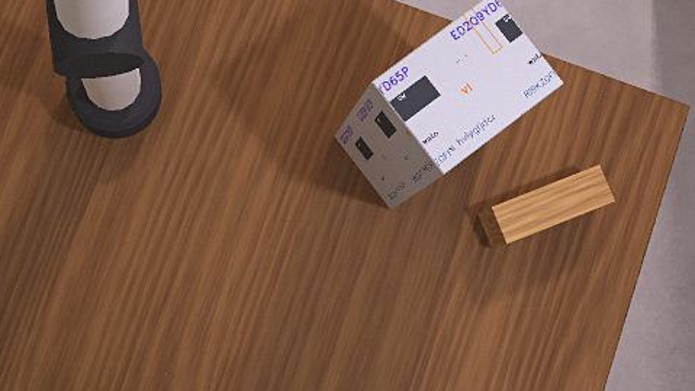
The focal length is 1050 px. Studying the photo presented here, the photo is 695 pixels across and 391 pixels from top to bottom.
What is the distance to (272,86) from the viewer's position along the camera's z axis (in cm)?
80.1

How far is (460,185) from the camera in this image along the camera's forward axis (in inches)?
31.94

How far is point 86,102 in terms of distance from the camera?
743mm

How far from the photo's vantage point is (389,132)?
676 millimetres

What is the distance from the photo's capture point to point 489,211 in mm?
781

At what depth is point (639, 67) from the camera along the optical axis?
1.510 m
